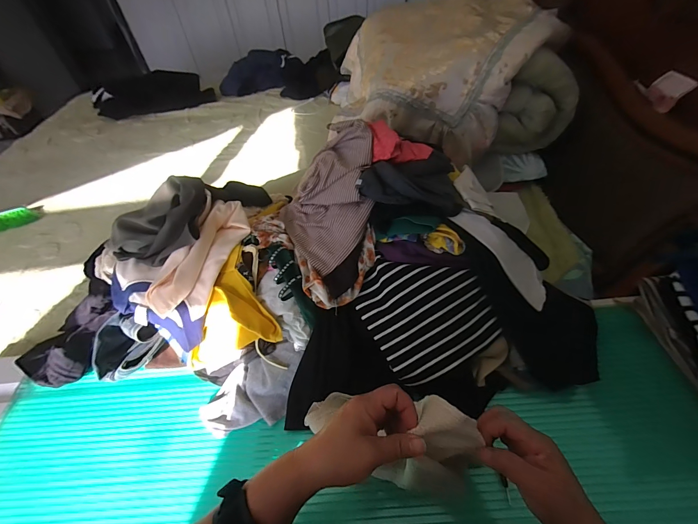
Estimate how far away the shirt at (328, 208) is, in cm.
57.0
